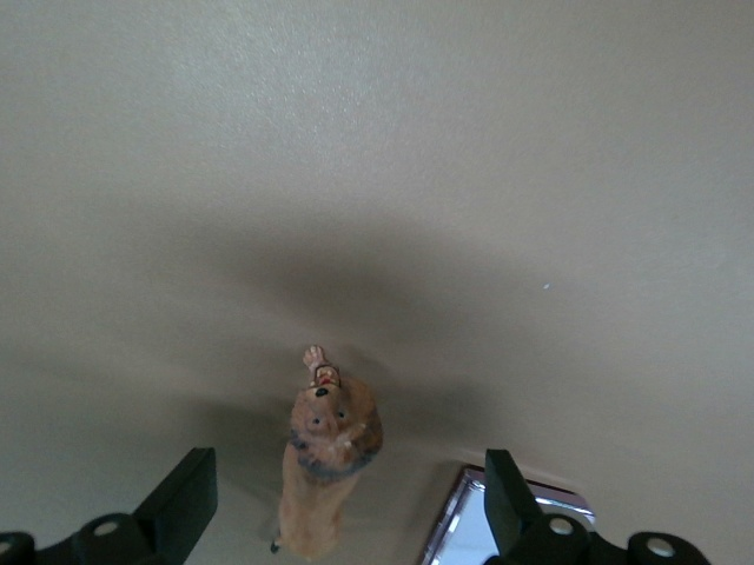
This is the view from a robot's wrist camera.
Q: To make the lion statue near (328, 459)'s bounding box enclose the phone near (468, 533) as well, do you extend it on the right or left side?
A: right
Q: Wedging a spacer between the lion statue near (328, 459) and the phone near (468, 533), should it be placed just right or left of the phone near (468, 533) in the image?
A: left
